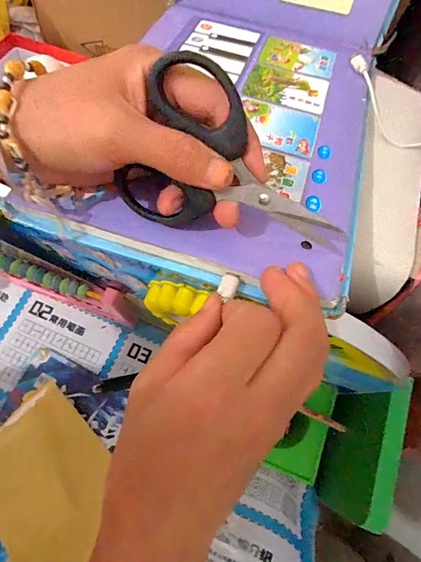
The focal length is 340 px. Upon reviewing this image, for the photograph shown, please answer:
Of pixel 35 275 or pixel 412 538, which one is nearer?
pixel 35 275

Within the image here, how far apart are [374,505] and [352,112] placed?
0.300 metres

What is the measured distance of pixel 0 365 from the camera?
1.333ft

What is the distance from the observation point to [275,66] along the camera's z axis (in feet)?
0.967

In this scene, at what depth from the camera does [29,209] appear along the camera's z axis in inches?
8.10

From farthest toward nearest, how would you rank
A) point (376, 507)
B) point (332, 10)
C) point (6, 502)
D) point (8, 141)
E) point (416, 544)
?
point (416, 544) > point (6, 502) > point (332, 10) > point (376, 507) > point (8, 141)

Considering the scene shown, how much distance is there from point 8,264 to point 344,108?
33.9 cm

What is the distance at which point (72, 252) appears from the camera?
0.263 m

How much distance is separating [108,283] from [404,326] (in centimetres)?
26.5

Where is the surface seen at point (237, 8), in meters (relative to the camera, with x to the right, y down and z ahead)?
(0.027, -0.268, 0.331)

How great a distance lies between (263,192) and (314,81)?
18.6 centimetres

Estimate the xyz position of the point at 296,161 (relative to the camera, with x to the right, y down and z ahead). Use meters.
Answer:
(0.060, -0.084, 0.236)

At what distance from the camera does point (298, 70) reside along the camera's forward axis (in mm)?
297

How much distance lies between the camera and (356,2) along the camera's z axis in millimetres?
308

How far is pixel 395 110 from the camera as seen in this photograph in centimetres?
32.0

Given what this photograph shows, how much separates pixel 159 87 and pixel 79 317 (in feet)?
1.111

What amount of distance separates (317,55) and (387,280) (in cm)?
21.7

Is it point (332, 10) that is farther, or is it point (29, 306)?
point (29, 306)

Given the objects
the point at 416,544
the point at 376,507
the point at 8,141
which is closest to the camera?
the point at 8,141

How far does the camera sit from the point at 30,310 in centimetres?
43.3

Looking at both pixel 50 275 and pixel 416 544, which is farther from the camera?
pixel 416 544

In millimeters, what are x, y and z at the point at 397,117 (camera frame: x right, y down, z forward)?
(176, -154, 316)

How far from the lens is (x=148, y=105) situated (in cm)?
16.0
